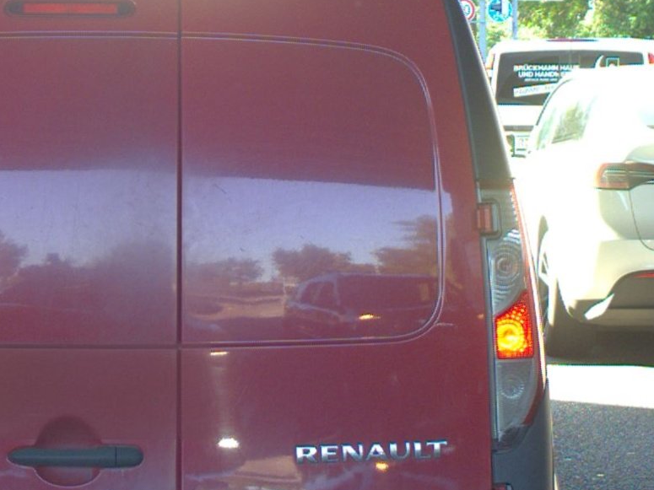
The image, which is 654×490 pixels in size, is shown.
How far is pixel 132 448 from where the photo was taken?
16.6 feet

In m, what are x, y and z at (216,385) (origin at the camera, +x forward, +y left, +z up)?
(5.09, 0.20, -0.25)

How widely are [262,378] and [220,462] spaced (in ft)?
0.54

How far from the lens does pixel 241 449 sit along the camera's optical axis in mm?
5088

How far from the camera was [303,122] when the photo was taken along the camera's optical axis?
5153 mm

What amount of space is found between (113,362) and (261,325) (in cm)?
27

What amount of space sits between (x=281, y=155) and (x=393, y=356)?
1.33 feet

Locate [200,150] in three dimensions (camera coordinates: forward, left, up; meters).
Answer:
(5.09, 0.22, 0.17)

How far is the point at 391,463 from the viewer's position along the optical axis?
17.0 feet

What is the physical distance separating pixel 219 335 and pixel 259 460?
230 mm

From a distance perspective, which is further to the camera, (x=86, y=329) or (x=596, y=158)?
(x=596, y=158)

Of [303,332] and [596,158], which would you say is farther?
[596,158]

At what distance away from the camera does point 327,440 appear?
5102 mm

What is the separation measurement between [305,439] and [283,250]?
13.1 inches

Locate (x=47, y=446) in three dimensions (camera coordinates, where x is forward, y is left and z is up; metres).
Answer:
(5.08, 0.49, -0.35)

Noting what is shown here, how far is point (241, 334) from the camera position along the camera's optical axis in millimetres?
5101

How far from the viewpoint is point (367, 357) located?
5.14 metres

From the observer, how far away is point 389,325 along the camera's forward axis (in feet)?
16.8

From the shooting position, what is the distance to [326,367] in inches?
201

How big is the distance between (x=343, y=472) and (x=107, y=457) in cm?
42

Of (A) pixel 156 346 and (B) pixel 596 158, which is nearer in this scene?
(A) pixel 156 346
